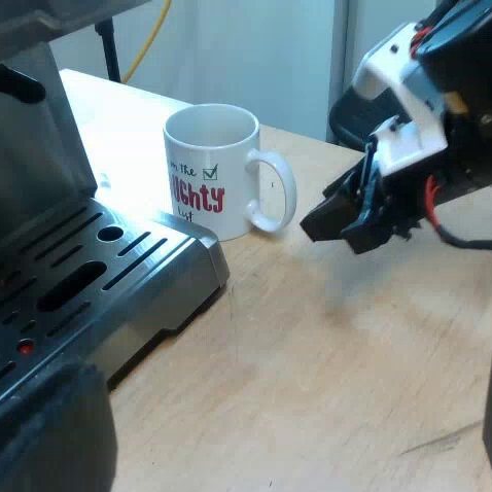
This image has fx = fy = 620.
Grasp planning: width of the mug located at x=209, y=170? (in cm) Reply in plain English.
The estimated width of the mug located at x=209, y=170 is 10.4 cm.
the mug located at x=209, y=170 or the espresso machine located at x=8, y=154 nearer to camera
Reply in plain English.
Between the espresso machine located at x=8, y=154 and the mug located at x=209, y=170, the nearer to the camera turns out to be the espresso machine.
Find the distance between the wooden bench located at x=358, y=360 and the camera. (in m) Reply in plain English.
The wooden bench located at x=358, y=360 appears at a camera distance of 0.443 m.
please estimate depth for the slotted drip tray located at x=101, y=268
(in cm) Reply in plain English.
The slotted drip tray located at x=101, y=268 appears at a camera distance of 43.9 cm.
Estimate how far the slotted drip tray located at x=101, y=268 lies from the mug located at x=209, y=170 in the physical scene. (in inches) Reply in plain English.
A string stretched from the mug located at x=209, y=170 to the slotted drip tray located at x=101, y=268 would measure 4.8 in.
